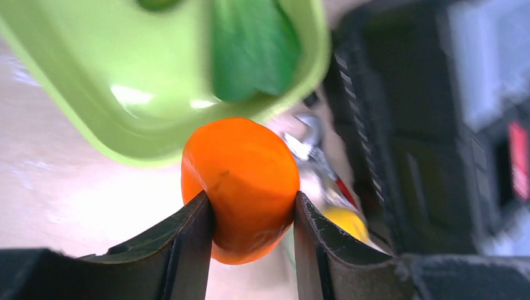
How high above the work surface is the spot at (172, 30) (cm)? about 0.0cm
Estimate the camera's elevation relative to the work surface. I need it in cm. about 36.2cm
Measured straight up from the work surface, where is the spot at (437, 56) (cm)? about 19.4cm
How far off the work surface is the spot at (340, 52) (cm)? about 10.5cm
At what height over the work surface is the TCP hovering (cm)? about 23.0cm
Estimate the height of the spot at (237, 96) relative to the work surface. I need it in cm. about 6.2cm
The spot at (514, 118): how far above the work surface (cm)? about 20.3cm
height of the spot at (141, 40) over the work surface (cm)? about 0.0cm
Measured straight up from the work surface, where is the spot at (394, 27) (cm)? about 16.1cm
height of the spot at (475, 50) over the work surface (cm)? about 20.4cm
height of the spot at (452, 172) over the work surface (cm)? about 19.0cm
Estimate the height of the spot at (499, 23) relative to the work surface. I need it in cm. about 20.5cm
